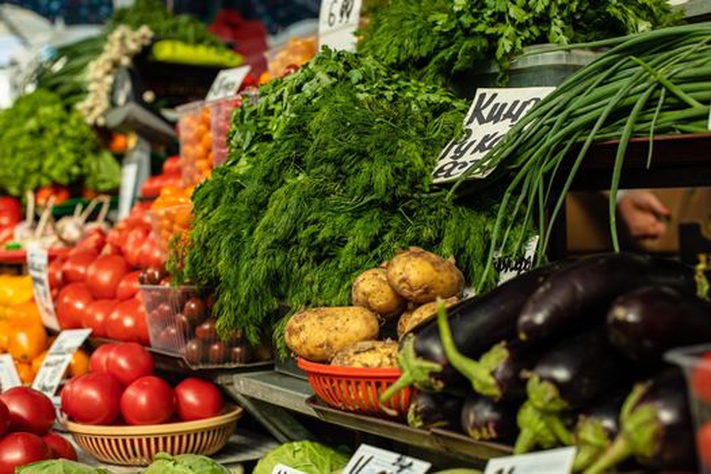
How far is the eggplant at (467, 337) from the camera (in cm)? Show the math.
Opposite edges: (382, 402), (557, 266)
True size ≈ 35.2 cm
Apparent size = √((557 − 382)² + (402 − 266)²) = 222 px
Focal length ≈ 900 px
Distance from the camera = focal length × true size / apparent size = 900 × 35.2 / 222 = 142.7 cm
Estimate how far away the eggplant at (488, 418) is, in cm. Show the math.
Opposite edges: (460, 418), (515, 418)
True size ≈ 8.2 cm
Apparent size = 515 − 460 = 55 px
Distance from the camera = focal length × true size / apparent size = 900 × 8.2 / 55 = 134.2 cm
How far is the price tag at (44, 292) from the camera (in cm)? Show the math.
Opposite edges: (35, 243), (49, 329)
True size ≈ 36.3 cm
Apparent size = √((49 − 35)² + (329 − 243)²) = 87 px
Distance from the camera = focal length × true size / apparent size = 900 × 36.3 / 87 = 375.5 cm
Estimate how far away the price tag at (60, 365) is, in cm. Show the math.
Opposite edges: (77, 329), (40, 392)
True size ≈ 25.9 cm
Apparent size = √((77 − 40)² + (392 − 329)²) = 73 px
Distance from the camera = focal length × true size / apparent size = 900 × 25.9 / 73 = 319.3 cm
